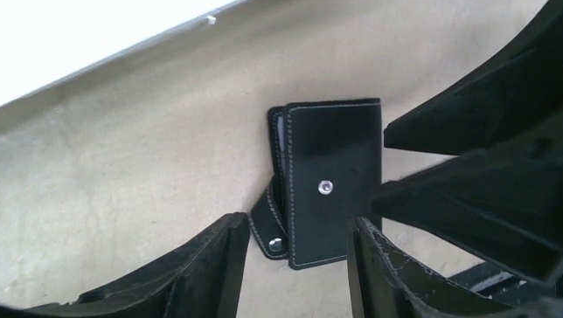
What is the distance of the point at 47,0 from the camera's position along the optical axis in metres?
0.20

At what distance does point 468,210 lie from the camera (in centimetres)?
15.0

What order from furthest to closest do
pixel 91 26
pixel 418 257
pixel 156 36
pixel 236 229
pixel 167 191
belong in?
pixel 418 257
pixel 167 191
pixel 91 26
pixel 156 36
pixel 236 229

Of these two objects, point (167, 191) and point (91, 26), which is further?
point (167, 191)

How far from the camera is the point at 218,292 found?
0.340 ft

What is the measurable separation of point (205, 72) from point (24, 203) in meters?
0.12

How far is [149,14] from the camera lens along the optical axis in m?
0.21

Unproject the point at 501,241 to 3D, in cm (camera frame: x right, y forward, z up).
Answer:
(9.4, 15.1, -3.5)

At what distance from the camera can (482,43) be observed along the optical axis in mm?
280

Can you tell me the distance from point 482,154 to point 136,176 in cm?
18.2

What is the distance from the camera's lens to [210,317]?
9.6 centimetres

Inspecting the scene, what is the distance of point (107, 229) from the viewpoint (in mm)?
225

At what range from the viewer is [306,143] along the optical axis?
0.733 feet

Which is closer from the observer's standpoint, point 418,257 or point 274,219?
point 274,219

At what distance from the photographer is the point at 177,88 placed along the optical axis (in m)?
0.22

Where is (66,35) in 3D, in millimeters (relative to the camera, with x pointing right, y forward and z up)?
(-109, 201, 63)

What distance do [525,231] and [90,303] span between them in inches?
5.80

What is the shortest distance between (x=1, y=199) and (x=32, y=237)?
0.082 ft

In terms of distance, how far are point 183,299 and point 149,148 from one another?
161mm

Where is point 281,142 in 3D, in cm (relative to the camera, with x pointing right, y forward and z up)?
(0.1, 22.6, 1.0)

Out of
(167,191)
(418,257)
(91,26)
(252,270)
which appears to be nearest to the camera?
(91,26)

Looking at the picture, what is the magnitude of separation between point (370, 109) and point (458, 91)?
0.06m

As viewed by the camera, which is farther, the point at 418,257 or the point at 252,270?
the point at 418,257
